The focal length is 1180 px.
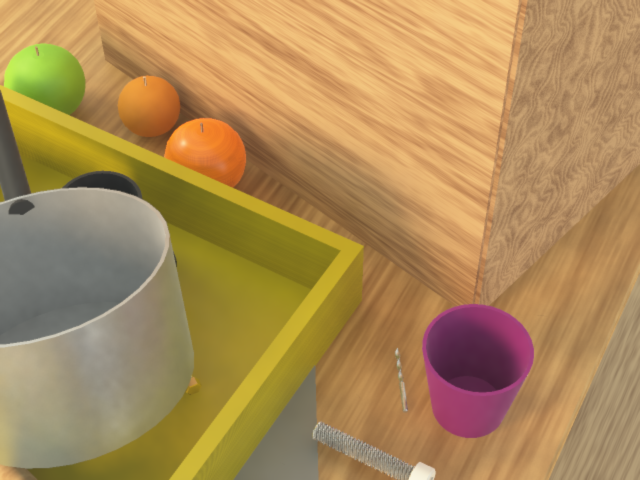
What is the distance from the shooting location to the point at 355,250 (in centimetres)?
97.8

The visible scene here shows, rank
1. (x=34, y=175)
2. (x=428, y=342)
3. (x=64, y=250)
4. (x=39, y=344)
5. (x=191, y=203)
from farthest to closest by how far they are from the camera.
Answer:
1. (x=34, y=175)
2. (x=191, y=203)
3. (x=64, y=250)
4. (x=428, y=342)
5. (x=39, y=344)

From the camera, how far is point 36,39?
1267mm

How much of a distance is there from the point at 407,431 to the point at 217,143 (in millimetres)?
315

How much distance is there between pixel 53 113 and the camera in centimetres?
108.5

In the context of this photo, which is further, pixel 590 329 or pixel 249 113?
pixel 249 113

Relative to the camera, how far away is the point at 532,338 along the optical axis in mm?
1011

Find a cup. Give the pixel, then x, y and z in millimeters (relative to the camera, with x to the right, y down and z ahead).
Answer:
[475,365], at (128, 103, 972)

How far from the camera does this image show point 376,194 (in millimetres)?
1019

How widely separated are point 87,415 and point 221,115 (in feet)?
1.30

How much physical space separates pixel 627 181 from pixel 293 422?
1.355ft

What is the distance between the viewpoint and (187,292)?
1.04 metres

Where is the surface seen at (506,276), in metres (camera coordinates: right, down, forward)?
(0.162, 0.032, 1.027)

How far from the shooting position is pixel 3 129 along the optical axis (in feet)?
3.32

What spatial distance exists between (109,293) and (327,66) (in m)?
0.27

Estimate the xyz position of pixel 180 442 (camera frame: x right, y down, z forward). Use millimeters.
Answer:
(-111, 162, 944)

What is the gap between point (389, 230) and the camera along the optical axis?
1038 mm

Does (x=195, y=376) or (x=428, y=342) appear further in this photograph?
(x=195, y=376)
